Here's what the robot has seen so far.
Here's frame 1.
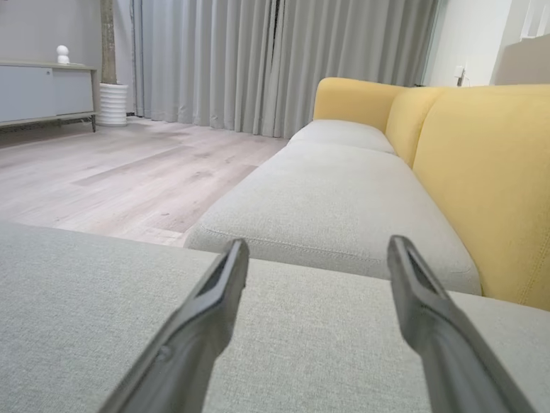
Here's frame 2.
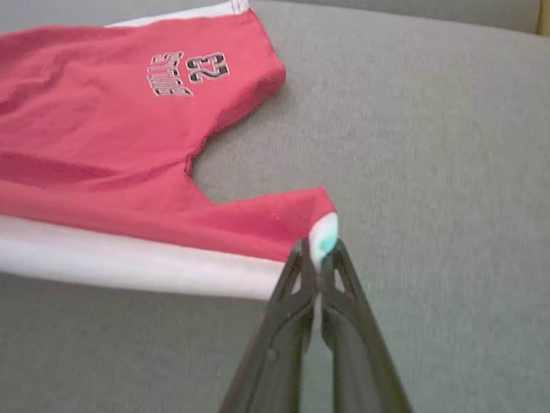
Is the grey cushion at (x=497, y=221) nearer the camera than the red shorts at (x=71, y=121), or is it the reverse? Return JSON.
{"value": "grey cushion"}
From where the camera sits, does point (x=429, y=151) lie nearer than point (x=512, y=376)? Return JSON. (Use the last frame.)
{"value": false}
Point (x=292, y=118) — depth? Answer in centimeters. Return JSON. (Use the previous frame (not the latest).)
{"value_cm": 363}
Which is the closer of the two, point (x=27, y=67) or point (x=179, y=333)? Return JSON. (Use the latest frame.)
{"value": "point (x=179, y=333)"}
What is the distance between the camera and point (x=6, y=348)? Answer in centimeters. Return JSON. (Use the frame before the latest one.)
{"value_cm": 28}
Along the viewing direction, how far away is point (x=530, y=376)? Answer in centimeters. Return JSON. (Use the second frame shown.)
{"value_cm": 17}
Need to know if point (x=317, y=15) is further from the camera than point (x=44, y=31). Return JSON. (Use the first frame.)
{"value": true}
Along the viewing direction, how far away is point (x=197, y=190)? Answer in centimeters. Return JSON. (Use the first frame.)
{"value_cm": 187}
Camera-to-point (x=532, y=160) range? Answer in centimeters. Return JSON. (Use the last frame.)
{"value_cm": 23}
